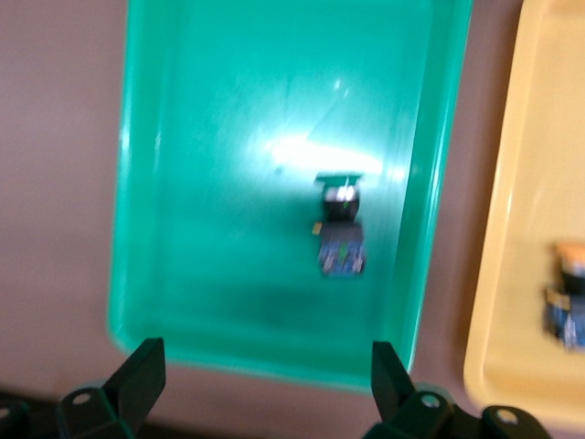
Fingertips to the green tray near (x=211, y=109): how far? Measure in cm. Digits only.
20.8
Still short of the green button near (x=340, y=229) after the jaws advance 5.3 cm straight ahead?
Yep
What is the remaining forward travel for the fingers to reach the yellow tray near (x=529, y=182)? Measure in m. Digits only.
0.124
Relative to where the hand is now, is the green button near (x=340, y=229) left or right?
right
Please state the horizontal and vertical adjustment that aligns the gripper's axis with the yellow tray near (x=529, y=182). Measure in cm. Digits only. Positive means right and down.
20.0, -7.7
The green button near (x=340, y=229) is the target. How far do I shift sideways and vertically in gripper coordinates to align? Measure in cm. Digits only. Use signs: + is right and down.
4.6, -4.1
